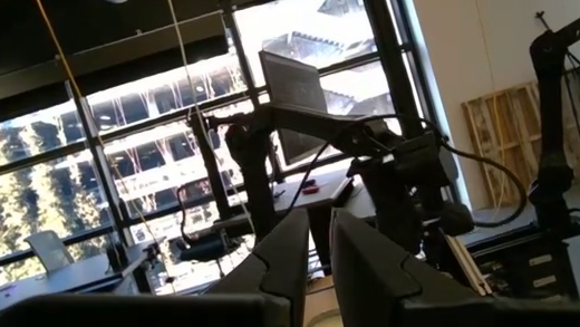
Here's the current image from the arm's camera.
I want the depth gap: how far behind point <364, 152> is point <504, 18>? Measure in metres. -> My estimate is 2.84 meters.
What is the distance between the camera and point <119, 10>? Measure in metres. -> Close to 3.09 meters.
Point <142, 272> further away than point <554, 263>? Return a boolean. -> True
Give the depth of point <172, 171> relative to the camera. Measure in metres. -> 3.39 meters or so.
What is the depth value of point <273, 26>? Measure in metres. -> Looks like 3.40 meters.
